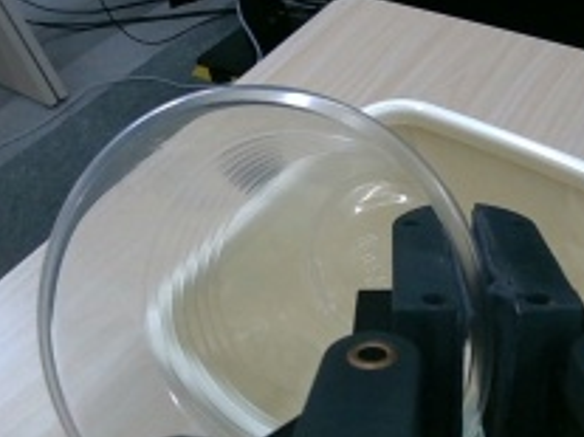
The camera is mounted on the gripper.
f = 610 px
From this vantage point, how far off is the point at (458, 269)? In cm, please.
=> 9.0 centimetres
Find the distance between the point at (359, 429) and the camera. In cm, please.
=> 6.1 centimetres
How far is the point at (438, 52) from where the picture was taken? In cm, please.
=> 54.1 centimetres
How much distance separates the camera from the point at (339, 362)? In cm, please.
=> 7.1 centimetres
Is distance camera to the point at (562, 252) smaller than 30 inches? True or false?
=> true
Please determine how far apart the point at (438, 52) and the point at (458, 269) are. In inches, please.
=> 19.3 inches
